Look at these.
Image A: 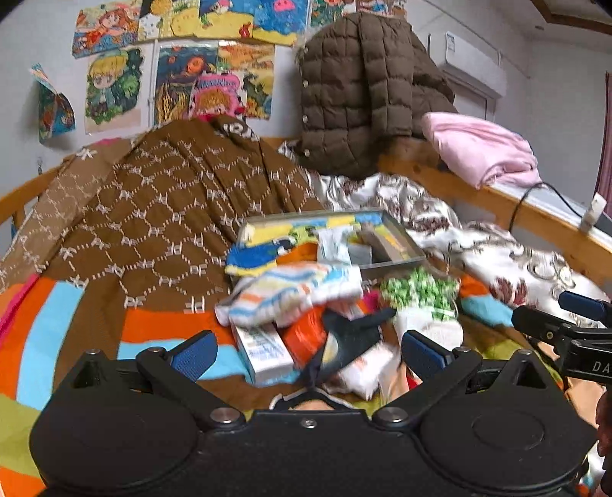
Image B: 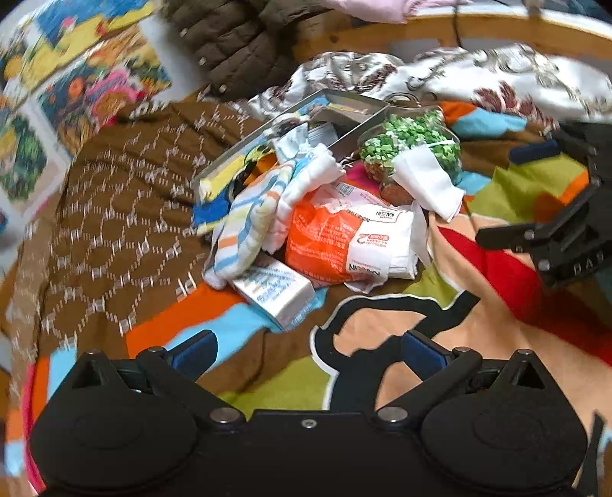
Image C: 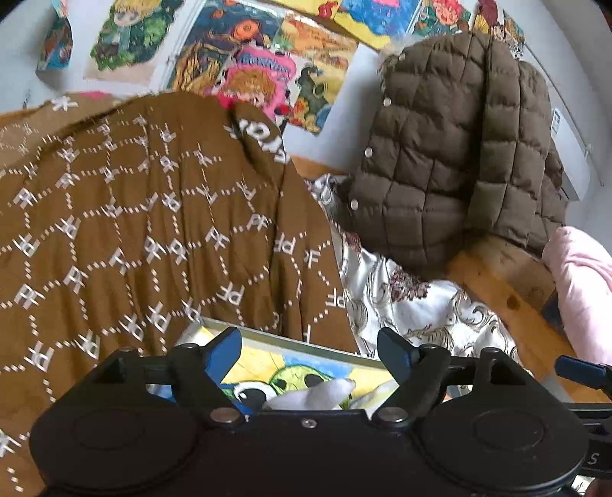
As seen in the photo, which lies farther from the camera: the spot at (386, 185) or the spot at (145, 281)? It would be the spot at (386, 185).
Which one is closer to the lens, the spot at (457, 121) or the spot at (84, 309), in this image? The spot at (84, 309) is closer.
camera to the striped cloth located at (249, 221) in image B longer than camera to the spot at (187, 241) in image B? no
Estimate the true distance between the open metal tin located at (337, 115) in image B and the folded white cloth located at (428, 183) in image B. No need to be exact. Estimated: 19 centimetres.
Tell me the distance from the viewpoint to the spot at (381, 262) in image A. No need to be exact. Maybe 52 centimetres.
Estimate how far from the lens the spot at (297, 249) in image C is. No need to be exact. I'd say 40 centimetres.
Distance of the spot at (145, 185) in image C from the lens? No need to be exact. Close to 35 centimetres.
